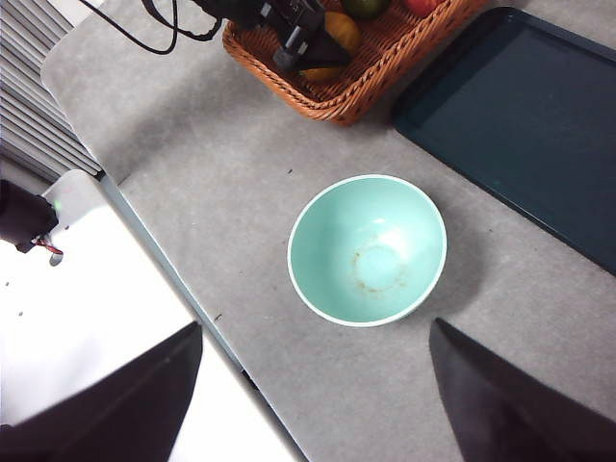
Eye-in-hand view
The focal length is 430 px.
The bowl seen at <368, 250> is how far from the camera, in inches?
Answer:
The estimated depth of the bowl seen at <368, 250> from the camera is 14.8 in.
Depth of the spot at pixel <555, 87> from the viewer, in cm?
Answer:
Along the camera's viewing axis, the spot at pixel <555, 87> is 37.5 cm out.
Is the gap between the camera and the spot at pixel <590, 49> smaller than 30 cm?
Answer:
No.
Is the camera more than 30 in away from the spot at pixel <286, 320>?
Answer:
No.
